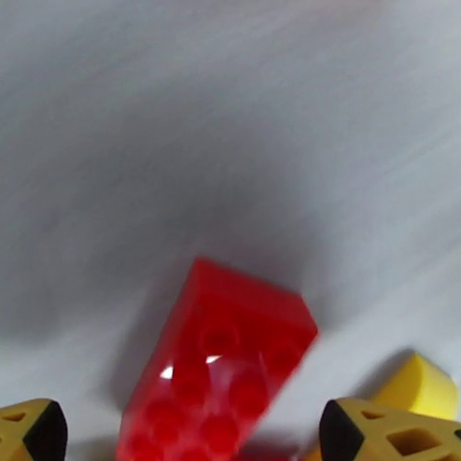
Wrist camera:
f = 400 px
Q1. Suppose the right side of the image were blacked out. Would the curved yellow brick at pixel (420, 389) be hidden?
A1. yes

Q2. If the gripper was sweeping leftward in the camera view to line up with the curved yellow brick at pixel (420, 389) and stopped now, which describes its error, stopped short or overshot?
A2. overshot

